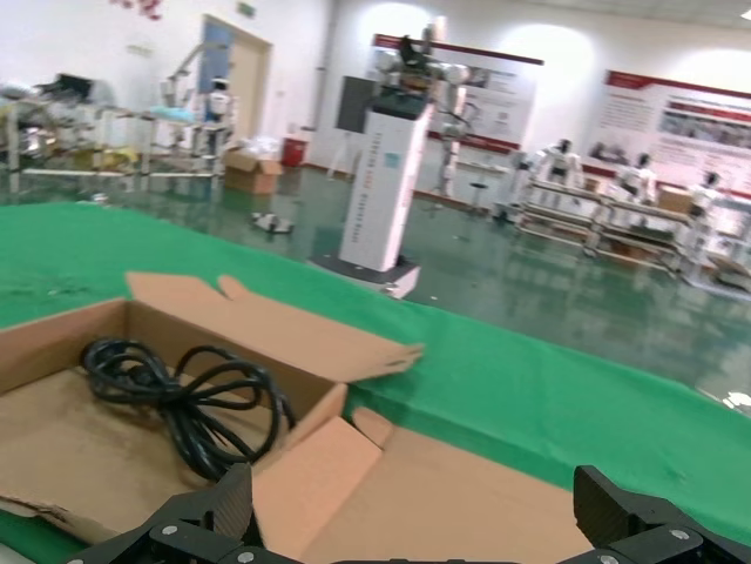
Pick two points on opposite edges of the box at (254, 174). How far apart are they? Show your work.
Actual span ≈ 60.7 cm
Edge pixels: (225, 166), (276, 181)
Span in pixels = √((276 - 225)² + (181 - 166)²) = 53 px
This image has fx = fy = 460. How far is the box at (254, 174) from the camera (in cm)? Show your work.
Depth = focal length × actual span / span in pixels = 460 × 60.7 / 53 = 526.8 cm
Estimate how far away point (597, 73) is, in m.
5.842
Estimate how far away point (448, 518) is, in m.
0.316
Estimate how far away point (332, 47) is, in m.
6.863
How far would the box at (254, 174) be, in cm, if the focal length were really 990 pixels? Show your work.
Depth = focal length × actual span / span in pixels = 990 × 60.7 / 53 = 1133.8 cm
